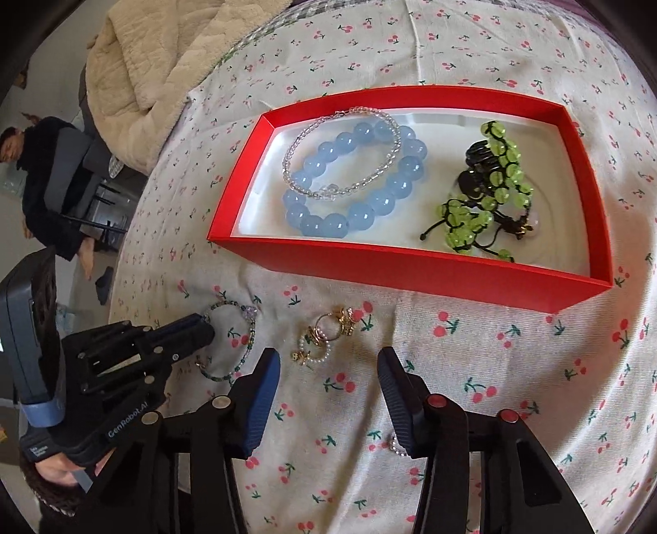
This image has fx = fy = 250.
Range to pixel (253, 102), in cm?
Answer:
22 cm
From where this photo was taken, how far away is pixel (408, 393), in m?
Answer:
0.08 m
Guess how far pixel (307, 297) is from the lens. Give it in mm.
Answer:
154 mm
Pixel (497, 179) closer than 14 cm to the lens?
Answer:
yep
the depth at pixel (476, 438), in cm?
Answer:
6 cm
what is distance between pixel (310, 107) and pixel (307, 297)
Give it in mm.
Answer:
116 mm
